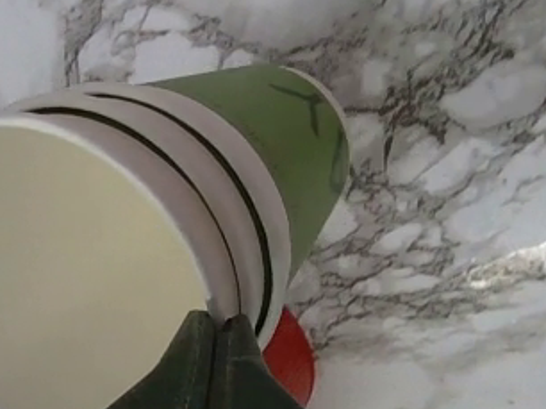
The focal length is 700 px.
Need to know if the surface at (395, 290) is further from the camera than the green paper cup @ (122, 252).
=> yes
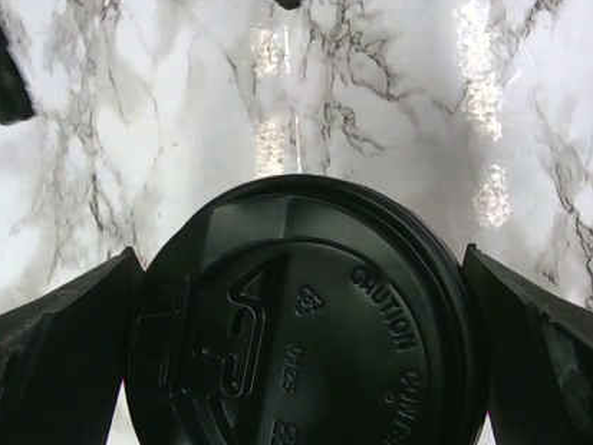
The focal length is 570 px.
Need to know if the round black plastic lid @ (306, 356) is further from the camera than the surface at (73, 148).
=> no
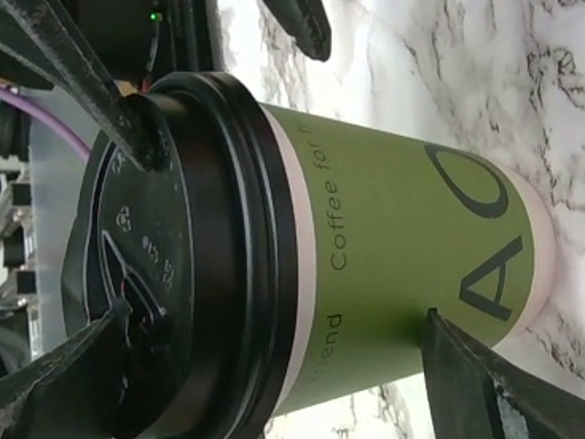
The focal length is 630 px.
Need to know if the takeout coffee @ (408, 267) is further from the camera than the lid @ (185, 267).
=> yes
